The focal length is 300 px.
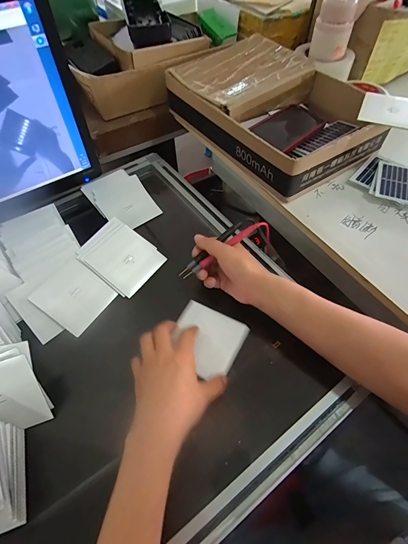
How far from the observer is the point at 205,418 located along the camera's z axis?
0.660 metres

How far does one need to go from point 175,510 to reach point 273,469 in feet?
1.127

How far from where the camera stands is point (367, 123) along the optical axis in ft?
1.470

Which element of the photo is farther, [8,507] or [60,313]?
[60,313]

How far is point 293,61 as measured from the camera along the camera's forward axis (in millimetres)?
549

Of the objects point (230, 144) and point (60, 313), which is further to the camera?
point (230, 144)

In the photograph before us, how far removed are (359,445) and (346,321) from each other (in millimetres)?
323

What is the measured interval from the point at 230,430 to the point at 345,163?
22.85 inches

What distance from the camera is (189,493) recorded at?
57.6 cm

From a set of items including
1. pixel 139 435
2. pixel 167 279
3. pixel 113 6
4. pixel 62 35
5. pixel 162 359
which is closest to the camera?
pixel 139 435

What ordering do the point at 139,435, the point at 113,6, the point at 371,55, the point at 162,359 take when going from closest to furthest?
the point at 139,435 < the point at 162,359 < the point at 371,55 < the point at 113,6

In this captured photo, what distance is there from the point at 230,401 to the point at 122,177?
1.779 ft

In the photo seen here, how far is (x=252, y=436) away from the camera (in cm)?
64.9

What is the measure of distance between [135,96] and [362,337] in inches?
23.54

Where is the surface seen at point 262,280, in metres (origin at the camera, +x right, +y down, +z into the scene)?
(0.073, 0.011, 0.369)

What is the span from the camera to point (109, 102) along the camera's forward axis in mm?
593

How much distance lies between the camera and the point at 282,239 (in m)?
0.612

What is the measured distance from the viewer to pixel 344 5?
51.5 centimetres

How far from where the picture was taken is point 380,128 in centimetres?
44.3

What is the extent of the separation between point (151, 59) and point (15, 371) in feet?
1.991

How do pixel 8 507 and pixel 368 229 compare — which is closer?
pixel 8 507

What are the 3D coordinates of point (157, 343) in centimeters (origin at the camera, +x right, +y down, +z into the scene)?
(-5.6, 8.5, 35.4)

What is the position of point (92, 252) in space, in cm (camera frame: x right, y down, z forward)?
(-17.2, -3.0, 45.6)
